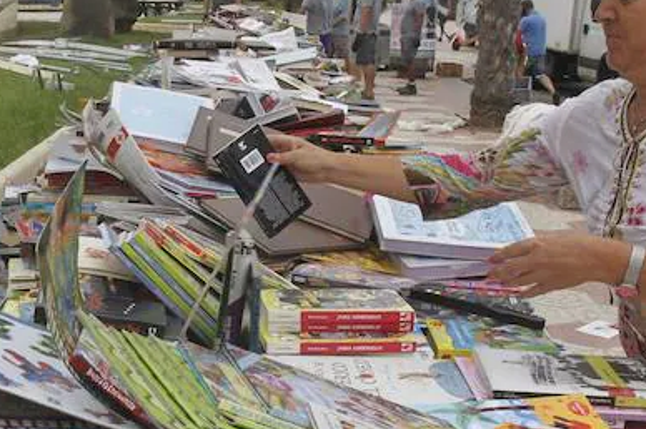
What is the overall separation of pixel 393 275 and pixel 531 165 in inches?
20.9

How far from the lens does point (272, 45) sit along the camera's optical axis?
9.94m

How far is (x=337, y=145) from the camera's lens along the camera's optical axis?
12.5 ft

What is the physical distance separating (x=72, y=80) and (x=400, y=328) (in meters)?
11.2

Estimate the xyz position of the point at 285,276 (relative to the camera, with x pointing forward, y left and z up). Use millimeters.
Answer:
(2801, 100, -165)

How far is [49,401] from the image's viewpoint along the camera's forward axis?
156 cm

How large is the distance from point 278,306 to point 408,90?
15.6 metres

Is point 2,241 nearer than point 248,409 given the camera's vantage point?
No

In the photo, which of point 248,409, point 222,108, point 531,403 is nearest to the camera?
point 248,409

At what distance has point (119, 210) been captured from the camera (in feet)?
9.61

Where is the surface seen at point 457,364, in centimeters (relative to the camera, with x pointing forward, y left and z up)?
(238, -30, -34)

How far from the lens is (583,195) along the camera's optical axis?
8.02ft

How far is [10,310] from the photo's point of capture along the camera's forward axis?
2.38 meters

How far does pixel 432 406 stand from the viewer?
6.98 feet

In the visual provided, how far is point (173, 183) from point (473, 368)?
112 cm

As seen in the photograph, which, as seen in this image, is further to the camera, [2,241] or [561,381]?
[2,241]

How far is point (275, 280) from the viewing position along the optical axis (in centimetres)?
262

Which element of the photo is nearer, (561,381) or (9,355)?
(9,355)

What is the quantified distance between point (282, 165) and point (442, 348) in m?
0.67

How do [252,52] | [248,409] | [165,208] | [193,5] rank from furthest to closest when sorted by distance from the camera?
[193,5]
[252,52]
[165,208]
[248,409]

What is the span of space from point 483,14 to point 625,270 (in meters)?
10.9

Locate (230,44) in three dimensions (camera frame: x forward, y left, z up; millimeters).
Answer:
(9567, 830, 1507)

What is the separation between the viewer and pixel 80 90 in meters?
12.2
